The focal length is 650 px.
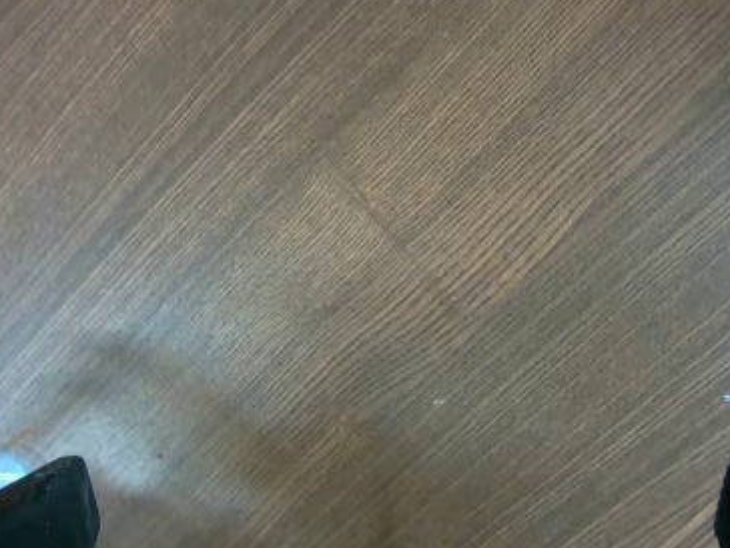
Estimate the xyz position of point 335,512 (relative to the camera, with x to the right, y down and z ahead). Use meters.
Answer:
(-0.012, 0.109, 0.302)

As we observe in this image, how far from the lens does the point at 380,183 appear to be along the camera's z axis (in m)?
0.293

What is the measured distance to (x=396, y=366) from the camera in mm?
293

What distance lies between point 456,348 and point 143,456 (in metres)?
0.163

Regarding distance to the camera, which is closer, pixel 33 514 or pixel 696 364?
pixel 33 514

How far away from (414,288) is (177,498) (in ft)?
0.507

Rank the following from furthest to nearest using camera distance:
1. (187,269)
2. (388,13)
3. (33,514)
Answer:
(187,269) → (388,13) → (33,514)

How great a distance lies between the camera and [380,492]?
11.67 inches

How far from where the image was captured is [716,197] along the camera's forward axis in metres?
0.255

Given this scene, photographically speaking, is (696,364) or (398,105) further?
(398,105)

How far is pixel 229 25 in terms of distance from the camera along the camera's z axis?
0.311 m

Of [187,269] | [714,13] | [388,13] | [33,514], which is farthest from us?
[187,269]

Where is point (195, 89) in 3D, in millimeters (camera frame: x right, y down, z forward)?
(-80, -88, 317)

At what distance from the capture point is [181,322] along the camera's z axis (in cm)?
32.1

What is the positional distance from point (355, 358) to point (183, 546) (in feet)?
0.416

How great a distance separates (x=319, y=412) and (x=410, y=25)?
0.180 metres

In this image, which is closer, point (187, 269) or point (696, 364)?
point (696, 364)

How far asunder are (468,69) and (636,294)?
121mm

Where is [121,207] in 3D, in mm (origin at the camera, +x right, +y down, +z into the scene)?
(-118, -33, 329)

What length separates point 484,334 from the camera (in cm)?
28.2

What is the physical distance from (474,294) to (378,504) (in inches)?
4.12

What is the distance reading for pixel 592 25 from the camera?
26.6cm

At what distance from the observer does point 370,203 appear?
294mm
